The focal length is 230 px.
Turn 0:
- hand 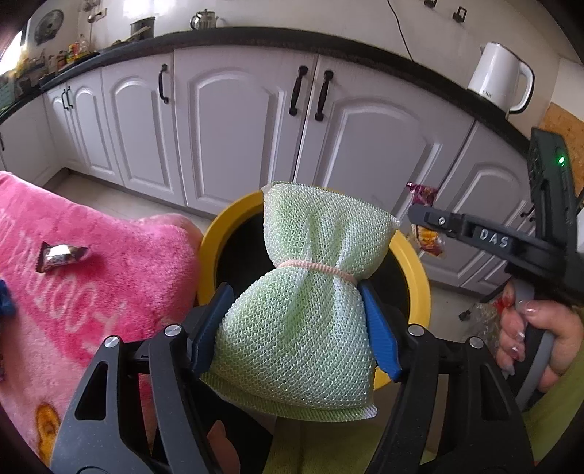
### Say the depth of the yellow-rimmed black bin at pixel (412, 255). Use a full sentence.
Looking through the camera, the yellow-rimmed black bin at pixel (412, 255) is about 27.5 centimetres away.

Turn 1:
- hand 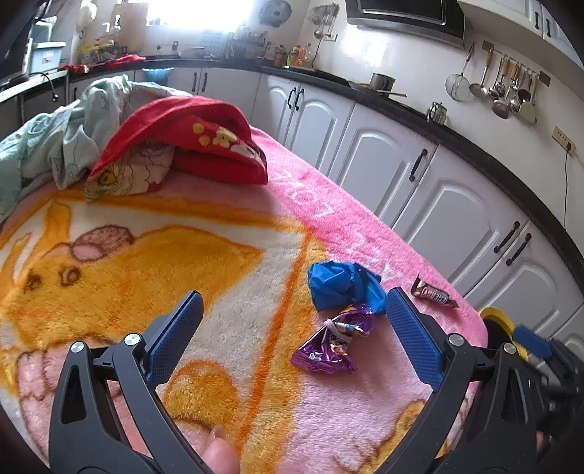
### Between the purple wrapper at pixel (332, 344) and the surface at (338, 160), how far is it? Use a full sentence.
Measured point to point, the surface at (338, 160) and the purple wrapper at pixel (332, 344) are 93.5 centimetres apart.

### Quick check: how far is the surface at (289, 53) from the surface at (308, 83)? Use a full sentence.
The distance of the surface at (289, 53) from the surface at (308, 83) is about 87.3 centimetres.

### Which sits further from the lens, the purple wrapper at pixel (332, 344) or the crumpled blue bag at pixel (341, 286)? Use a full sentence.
Of the crumpled blue bag at pixel (341, 286) and the purple wrapper at pixel (332, 344), the one farther from the camera is the crumpled blue bag.

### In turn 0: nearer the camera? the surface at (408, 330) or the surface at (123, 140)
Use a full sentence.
Looking at the surface at (408, 330) and the surface at (123, 140), the camera sits closer to the surface at (408, 330).

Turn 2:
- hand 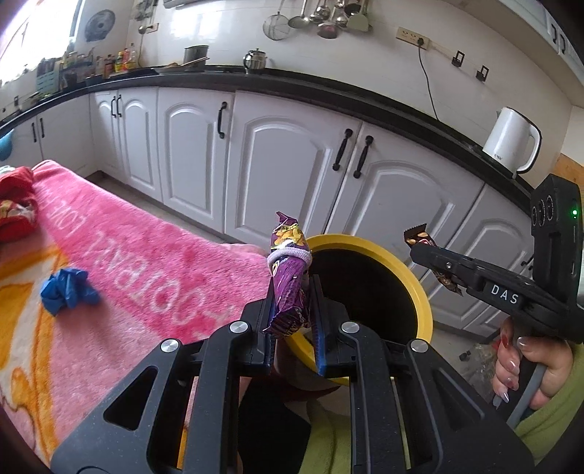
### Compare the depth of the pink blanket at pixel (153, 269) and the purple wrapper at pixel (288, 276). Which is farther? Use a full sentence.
In this photo, of the pink blanket at pixel (153, 269) and the purple wrapper at pixel (288, 276), the more distant one is the pink blanket.

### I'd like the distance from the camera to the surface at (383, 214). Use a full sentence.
The surface at (383, 214) is at a depth of 64.6 centimetres.

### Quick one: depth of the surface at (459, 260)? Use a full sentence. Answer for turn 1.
The surface at (459, 260) has a depth from the camera of 61.6 centimetres.

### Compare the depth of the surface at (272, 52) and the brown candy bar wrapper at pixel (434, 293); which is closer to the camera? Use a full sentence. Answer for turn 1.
From the camera's viewpoint, the closer of the surface at (272, 52) and the brown candy bar wrapper at pixel (434, 293) is the brown candy bar wrapper at pixel (434, 293).

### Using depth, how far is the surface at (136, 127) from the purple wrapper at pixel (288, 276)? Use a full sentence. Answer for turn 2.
Between the surface at (136, 127) and the purple wrapper at pixel (288, 276), the distance is 116.9 centimetres.

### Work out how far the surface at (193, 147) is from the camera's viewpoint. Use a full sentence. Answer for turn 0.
The distance between the camera and the surface at (193, 147) comes out to 62.8 centimetres.

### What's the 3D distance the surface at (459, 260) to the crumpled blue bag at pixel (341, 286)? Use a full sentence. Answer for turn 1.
The 3D distance between the surface at (459, 260) and the crumpled blue bag at pixel (341, 286) comes to 68.5 centimetres.

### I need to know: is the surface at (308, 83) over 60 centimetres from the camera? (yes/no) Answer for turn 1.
Yes

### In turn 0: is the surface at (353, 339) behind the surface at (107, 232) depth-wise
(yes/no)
No

